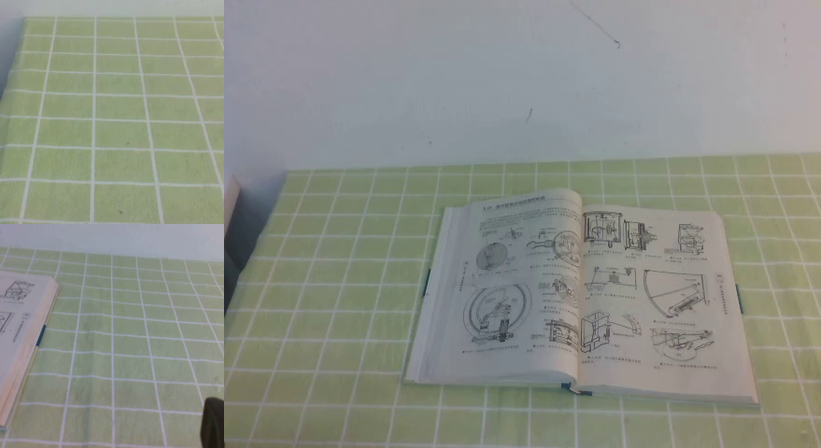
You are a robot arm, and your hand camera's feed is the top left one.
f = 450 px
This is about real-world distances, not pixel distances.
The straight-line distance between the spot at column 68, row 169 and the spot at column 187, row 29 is 12 inches.
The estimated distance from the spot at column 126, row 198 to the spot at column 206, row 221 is 2 inches.
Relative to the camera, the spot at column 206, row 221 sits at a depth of 12 inches.
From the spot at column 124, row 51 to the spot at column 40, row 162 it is 8 inches.
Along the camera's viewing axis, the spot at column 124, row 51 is 20 inches out.
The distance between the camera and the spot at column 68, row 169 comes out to 14 inches.
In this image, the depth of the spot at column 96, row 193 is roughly 13 inches.
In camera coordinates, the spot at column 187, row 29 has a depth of 23 inches.
